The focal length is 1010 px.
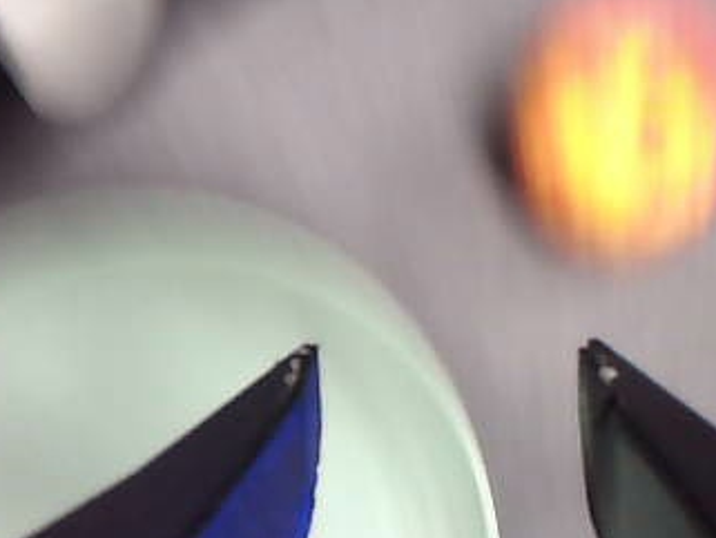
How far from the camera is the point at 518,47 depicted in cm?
39.2

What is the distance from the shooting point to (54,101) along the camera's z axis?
337 millimetres

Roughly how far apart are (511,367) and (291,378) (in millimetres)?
235

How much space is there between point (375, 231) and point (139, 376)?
9.3 centimetres

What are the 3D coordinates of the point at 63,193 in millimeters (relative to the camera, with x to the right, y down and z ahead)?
(-104, -28, 371)

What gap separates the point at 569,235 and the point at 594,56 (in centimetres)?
5.9

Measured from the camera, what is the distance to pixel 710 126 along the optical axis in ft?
1.013

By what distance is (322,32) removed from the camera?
39.3cm

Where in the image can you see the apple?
[630, 112]

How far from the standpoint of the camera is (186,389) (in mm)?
344

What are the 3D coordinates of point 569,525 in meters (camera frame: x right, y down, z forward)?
(0.068, 0.082, 0.328)

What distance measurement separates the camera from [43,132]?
37.8cm

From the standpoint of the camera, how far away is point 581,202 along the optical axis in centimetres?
31.7

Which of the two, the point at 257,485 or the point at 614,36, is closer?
the point at 257,485

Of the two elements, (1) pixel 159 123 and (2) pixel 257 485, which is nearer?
(2) pixel 257 485

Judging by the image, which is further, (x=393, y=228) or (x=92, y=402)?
(x=393, y=228)

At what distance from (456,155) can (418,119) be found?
0.020m

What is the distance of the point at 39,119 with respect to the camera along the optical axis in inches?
14.86
